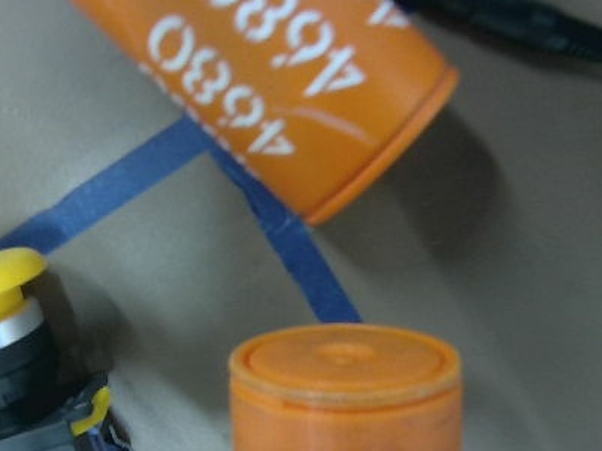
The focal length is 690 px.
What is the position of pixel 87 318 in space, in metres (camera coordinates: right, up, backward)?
(-0.056, -0.025, -0.179)

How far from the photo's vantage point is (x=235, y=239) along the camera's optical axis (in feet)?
0.589

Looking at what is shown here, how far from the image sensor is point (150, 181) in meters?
0.176

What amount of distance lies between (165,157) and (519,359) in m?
0.109

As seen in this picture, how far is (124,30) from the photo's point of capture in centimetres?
13.5

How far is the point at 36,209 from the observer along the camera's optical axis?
0.175m

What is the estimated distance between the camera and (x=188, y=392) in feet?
0.602

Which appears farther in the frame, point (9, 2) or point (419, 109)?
point (9, 2)

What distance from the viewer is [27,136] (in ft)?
0.567

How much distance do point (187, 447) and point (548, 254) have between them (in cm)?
11.0

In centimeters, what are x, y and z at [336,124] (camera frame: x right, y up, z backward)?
(0.7, 1.9, -13.0)

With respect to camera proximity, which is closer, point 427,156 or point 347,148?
point 347,148

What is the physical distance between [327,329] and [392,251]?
0.118ft

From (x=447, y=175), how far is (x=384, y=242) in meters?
0.024

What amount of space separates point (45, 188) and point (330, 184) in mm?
81

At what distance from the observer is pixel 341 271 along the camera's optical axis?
18.3 cm

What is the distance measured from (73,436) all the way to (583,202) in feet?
0.461

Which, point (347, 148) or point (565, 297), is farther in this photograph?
point (565, 297)

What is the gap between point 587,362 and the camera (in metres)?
0.191

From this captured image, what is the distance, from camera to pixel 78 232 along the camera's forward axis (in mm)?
176

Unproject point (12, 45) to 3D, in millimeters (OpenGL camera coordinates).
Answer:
(-71, 44, -170)
